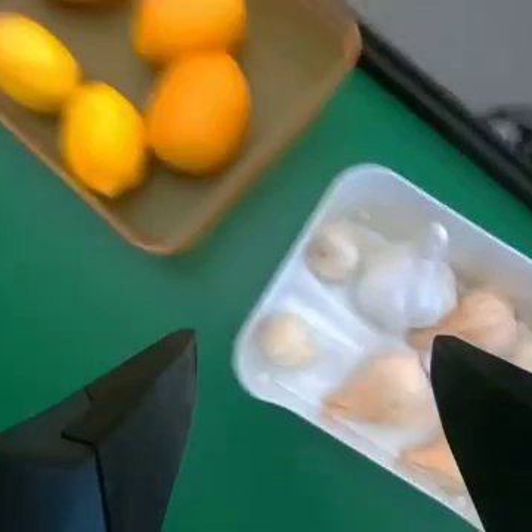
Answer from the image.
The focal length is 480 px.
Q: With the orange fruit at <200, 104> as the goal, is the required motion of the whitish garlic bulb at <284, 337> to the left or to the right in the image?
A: left
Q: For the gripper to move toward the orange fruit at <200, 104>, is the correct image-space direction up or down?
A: up
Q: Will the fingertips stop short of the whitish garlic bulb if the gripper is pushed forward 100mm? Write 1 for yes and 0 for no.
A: 1
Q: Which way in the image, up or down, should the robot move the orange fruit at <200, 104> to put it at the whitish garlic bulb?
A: down
